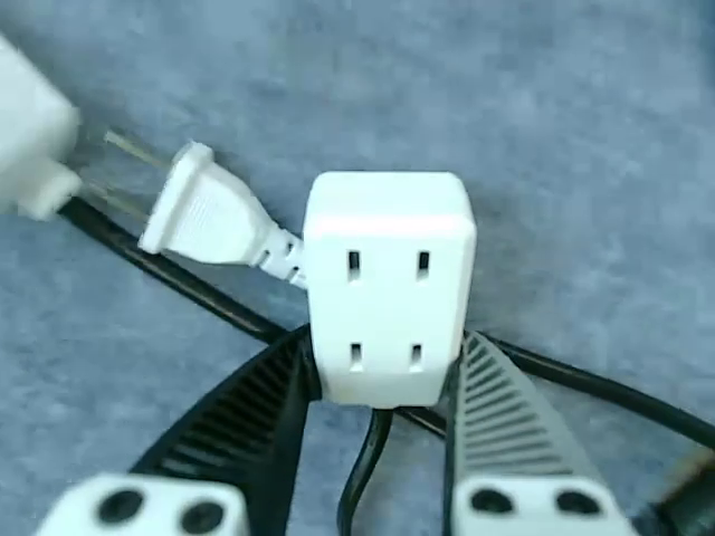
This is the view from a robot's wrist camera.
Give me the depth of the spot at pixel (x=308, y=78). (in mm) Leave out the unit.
94
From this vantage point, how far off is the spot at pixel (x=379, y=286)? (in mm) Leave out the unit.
97
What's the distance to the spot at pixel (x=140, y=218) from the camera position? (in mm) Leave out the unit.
108
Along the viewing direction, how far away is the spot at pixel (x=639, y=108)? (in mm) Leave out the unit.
93
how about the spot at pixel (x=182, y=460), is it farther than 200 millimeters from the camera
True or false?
False
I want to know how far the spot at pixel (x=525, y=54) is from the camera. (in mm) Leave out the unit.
90
